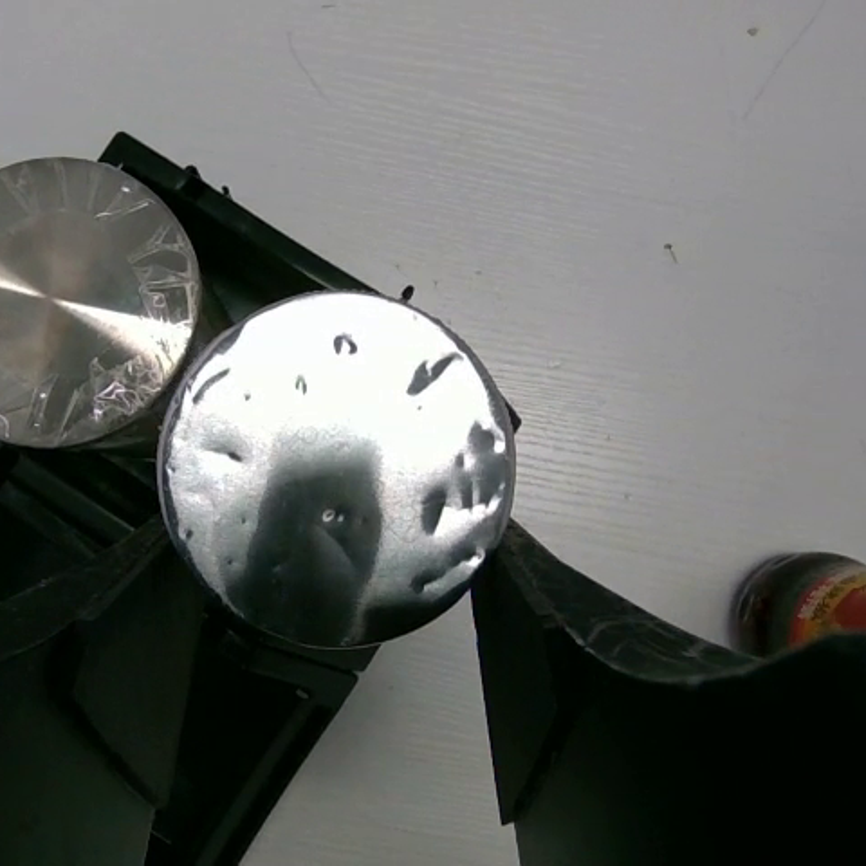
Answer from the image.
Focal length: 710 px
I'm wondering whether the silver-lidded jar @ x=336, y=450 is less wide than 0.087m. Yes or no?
Yes
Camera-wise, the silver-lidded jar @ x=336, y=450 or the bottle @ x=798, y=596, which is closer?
The silver-lidded jar
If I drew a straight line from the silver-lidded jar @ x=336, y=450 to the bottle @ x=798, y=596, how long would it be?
Around 24.5cm
